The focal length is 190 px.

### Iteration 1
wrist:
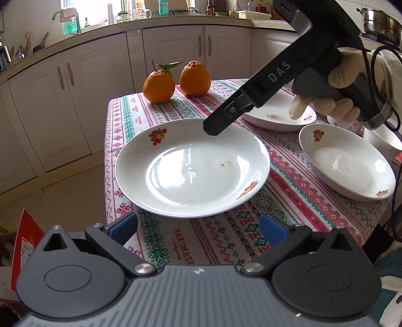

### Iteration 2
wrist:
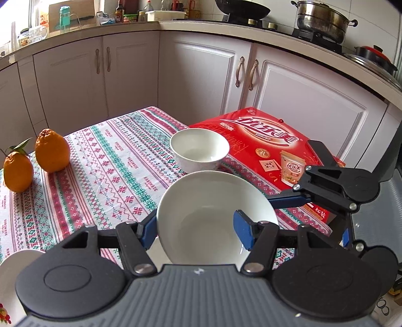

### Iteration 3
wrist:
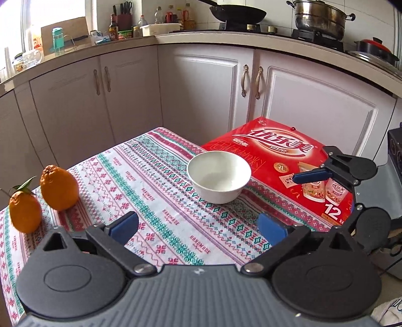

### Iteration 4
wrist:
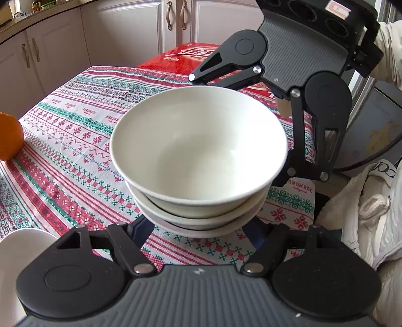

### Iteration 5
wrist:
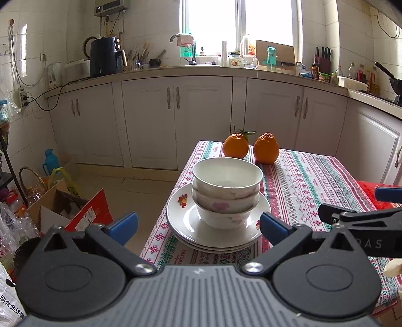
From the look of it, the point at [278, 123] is 112.8 cm from the camera.
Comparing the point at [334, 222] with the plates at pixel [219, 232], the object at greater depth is the plates at pixel [219, 232].
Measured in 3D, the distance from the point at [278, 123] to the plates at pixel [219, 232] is 105.1 cm.
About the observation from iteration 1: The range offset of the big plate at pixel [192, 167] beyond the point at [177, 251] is 7.9 cm.
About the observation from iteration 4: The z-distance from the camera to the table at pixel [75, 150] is 22.9 cm.
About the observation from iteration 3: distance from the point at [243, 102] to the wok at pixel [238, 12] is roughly 49.1 cm
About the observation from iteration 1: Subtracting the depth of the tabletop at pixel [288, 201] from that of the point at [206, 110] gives 19.2 cm.
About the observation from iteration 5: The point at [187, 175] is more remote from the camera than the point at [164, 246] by 19.7 cm.
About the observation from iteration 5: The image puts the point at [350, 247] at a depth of 5.9 cm.
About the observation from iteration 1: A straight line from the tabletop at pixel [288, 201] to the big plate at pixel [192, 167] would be 12.5 cm long.
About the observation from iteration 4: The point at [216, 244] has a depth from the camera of 16.5 cm.
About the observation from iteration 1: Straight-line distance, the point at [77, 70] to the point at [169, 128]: 88.9 cm.
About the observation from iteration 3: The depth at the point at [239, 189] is 28.5 cm.
